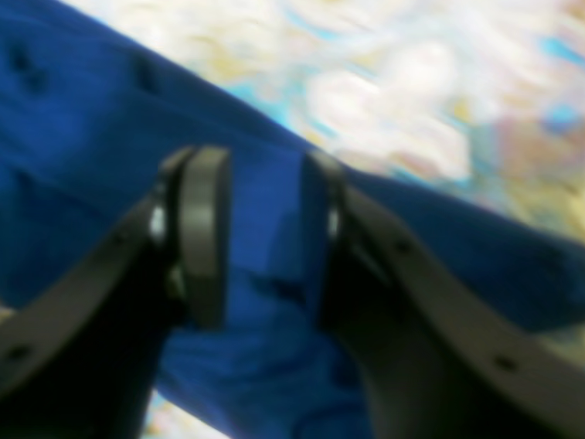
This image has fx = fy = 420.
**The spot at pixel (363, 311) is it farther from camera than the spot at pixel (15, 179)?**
No.

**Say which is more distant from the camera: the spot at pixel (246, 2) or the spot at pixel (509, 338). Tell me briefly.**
Probably the spot at pixel (246, 2).

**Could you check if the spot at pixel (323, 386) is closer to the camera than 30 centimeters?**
Yes.

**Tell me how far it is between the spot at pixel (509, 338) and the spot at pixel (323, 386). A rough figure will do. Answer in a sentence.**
I get 15 centimeters.

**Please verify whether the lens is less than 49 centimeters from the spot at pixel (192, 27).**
Yes.

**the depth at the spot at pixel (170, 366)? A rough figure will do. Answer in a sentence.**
I'd say 22 centimeters.

